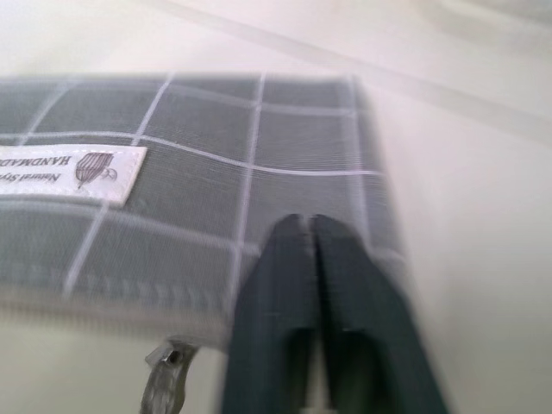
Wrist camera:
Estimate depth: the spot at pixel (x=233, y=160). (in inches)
4.7 inches

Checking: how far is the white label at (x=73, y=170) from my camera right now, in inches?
4.2 inches

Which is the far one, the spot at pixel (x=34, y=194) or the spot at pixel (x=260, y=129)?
the spot at pixel (x=260, y=129)

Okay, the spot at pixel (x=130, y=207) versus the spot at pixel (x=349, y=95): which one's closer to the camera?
the spot at pixel (x=130, y=207)

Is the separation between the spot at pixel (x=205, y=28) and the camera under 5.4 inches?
no

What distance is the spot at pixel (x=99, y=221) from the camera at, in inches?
3.7 inches

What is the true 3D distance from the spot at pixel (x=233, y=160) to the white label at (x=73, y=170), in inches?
2.0 inches

